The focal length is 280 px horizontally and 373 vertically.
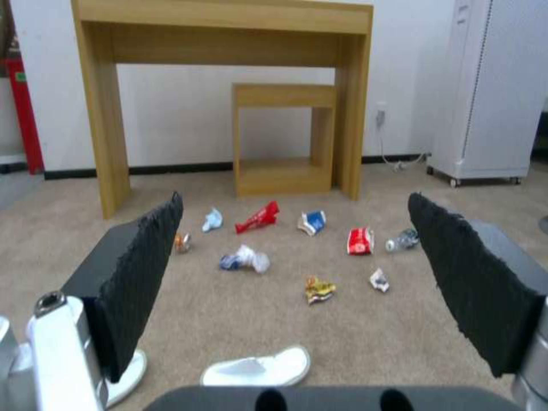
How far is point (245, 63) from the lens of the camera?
1.649 m

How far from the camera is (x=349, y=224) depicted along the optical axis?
4.339 ft

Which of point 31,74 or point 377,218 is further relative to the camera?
point 31,74

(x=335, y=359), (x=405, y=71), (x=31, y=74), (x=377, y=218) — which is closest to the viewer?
(x=335, y=359)

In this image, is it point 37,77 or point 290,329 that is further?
point 37,77

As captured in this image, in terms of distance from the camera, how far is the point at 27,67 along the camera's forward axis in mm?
1642

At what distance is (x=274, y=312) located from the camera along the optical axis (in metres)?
0.834

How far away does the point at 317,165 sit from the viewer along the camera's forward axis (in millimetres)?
1818

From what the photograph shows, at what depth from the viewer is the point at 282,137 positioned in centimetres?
205.2

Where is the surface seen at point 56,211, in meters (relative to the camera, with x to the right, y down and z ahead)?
(-1.128, 0.032, 1.397)

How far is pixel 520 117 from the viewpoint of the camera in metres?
1.709

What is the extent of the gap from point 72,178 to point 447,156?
253.6 centimetres

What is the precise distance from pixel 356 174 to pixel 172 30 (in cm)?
119.2

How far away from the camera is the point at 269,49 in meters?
1.628

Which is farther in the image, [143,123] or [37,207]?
[143,123]

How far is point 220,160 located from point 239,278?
1155 millimetres

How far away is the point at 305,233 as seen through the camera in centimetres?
124.2

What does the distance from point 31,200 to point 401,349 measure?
1905 millimetres

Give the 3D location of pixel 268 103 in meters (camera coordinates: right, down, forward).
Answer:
(-0.040, -0.415, 1.518)

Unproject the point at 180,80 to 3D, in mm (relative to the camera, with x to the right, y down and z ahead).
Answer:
(-638, -624, 1840)

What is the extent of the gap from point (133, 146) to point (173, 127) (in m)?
0.290

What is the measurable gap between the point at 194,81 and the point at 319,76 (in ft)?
2.936

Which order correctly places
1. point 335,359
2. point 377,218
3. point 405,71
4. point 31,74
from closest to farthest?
1. point 335,359
2. point 377,218
3. point 31,74
4. point 405,71
